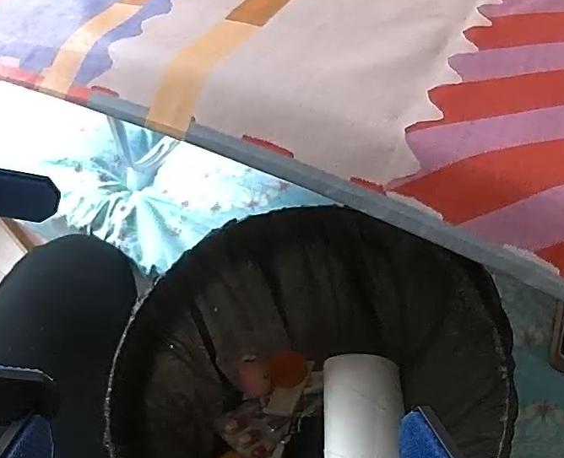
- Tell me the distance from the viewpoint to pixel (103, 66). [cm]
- It's about 26.9 cm away.
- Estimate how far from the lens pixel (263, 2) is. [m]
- Its depth is about 0.278 m.
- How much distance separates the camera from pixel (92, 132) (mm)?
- That's 636 mm.
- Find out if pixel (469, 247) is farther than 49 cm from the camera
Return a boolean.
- false
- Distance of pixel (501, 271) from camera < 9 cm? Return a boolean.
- false
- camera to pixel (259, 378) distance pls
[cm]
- Its depth is about 39.6 cm.
